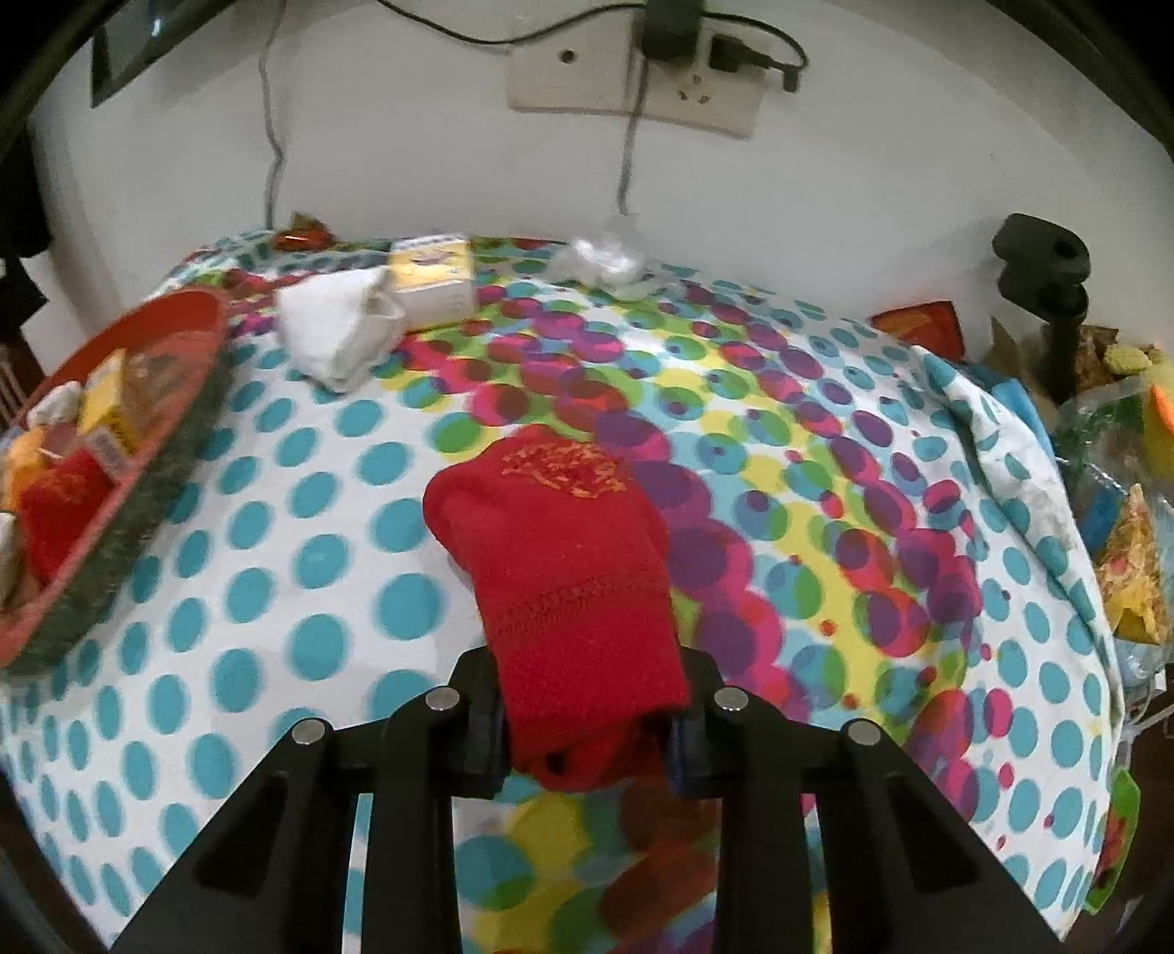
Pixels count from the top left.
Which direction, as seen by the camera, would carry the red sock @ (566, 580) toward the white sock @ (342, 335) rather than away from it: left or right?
left
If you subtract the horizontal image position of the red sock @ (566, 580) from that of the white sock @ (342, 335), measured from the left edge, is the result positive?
no
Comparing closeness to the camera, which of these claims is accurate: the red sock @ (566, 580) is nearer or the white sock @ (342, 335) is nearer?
the red sock is nearer
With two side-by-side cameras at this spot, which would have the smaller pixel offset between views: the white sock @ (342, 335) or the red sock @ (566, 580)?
the white sock
